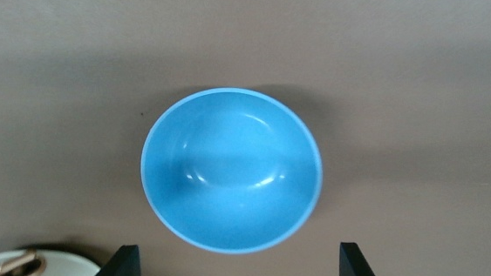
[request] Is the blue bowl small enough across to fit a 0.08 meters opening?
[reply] Nope.
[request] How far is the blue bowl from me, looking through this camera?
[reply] 0.301 meters.
